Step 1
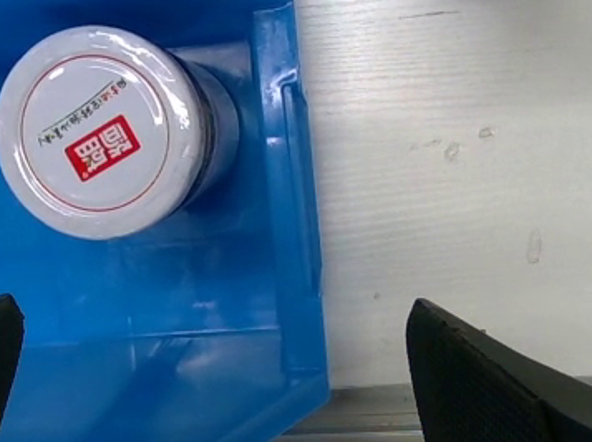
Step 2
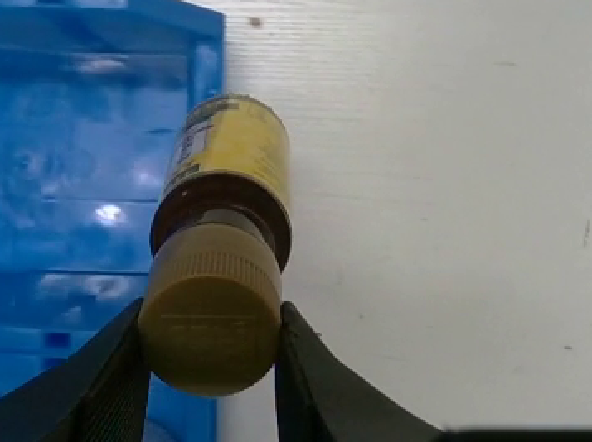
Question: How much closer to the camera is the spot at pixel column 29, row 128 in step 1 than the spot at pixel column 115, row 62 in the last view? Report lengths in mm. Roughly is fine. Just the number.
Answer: 177

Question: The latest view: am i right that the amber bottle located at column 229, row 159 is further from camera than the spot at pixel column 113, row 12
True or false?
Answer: false

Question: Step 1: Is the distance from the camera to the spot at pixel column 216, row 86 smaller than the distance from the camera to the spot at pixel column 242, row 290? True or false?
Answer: true

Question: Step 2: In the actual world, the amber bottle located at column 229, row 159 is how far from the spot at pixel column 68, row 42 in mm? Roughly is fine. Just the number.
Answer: 188

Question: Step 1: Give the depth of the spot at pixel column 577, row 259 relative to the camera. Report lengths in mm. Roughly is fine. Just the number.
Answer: 277

